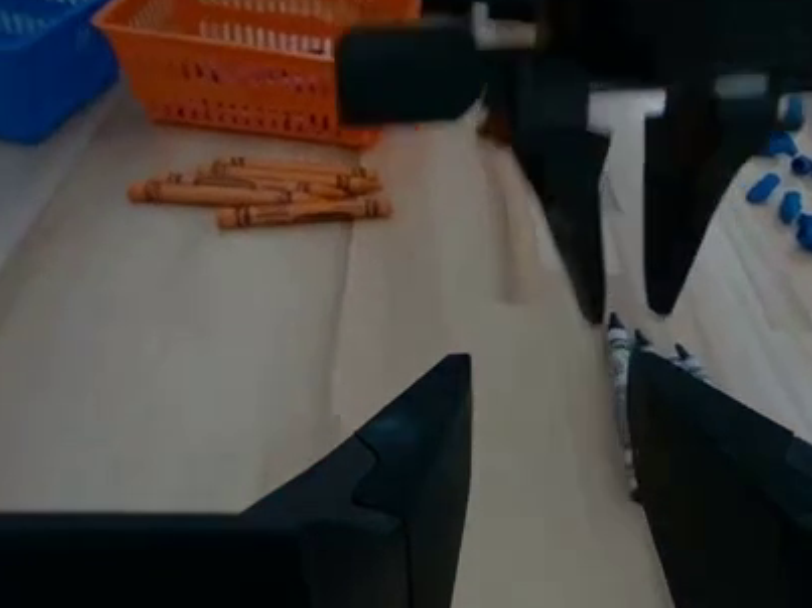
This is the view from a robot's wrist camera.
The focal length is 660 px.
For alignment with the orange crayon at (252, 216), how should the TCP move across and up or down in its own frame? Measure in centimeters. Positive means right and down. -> -11.8, 2.8
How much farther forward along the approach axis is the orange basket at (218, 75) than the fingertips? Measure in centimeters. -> 25.0
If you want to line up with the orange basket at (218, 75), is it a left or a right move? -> left
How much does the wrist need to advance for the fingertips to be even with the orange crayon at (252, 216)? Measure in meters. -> 0.198
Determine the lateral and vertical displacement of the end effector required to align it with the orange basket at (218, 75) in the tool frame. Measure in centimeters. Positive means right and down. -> -14.6, -3.2
